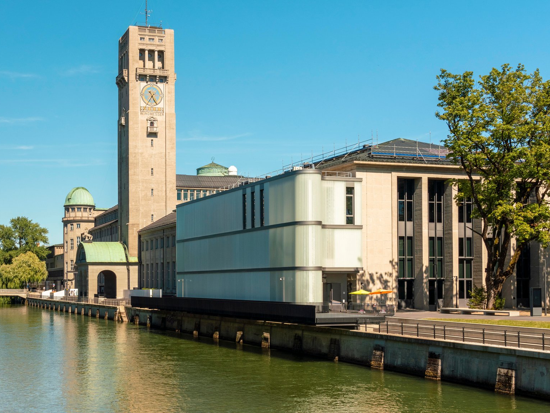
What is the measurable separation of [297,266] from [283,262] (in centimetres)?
206

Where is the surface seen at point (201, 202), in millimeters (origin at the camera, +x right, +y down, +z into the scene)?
(-7199, -369, 69604)

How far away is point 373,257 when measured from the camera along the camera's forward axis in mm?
64658

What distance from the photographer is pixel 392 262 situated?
65.6 metres

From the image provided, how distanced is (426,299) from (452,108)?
1931 cm

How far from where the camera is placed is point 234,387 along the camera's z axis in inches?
1542

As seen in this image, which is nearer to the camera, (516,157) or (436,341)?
(436,341)

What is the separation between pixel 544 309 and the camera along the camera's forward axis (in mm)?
67975

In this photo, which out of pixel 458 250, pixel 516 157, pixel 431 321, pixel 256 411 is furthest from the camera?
pixel 458 250

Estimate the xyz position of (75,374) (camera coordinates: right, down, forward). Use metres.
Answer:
(-12.98, 10.89, 45.78)

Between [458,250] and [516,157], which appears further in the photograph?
[458,250]

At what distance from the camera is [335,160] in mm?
74602

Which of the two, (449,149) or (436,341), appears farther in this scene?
(449,149)

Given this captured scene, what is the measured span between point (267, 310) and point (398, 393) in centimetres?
1782

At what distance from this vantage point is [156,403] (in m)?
35.3

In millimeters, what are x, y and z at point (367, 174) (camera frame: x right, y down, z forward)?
(8480, -2904, 65272)

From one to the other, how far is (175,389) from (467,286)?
129ft

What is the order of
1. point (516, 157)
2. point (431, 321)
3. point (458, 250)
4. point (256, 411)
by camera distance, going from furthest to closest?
point (458, 250) > point (516, 157) > point (431, 321) > point (256, 411)

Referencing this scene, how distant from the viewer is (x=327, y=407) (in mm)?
33346

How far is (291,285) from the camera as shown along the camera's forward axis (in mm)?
51071

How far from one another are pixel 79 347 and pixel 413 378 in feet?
111

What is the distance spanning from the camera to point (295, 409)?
109 ft

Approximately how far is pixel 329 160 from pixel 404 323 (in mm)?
32272
